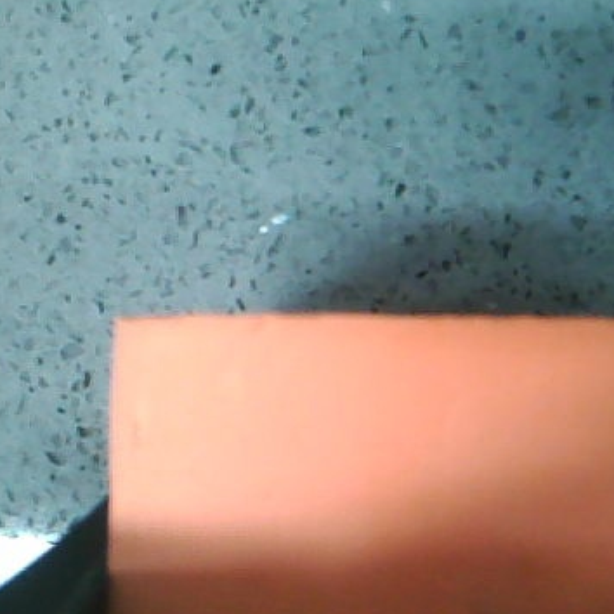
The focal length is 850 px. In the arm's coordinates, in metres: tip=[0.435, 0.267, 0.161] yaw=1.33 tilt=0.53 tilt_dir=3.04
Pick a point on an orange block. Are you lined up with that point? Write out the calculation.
Orange block: at (372, 510)
Going straight down, the gripper lands at: (416, 504)
Gap right in the picture ≈ -0.002 m
Gap up in the picture ≈ 0.004 m
Picture right, in the arm's axes = (cos(yaw), sin(yaw)) = (cos(1.33), sin(1.33)) = (0.238, 0.971)
Picture up, in the arm's axes = (-sin(yaw), cos(yaw)) = (-0.971, 0.238)
Move = gap right × picture right + gap up × picture up = -0.002 × (0.238, 0.971) + 0.004 × (-0.971, 0.238) = (-0.004, -0.001) m
New position = tip + move = (0.435, 0.267) + (-0.004, -0.001) = (0.431, 0.266) m
Distance to move = √((-0.004)² + (-0.001)²) = 0.004 m
Lined up (within 0.02 m)? 0.004 < 0.02, so yes
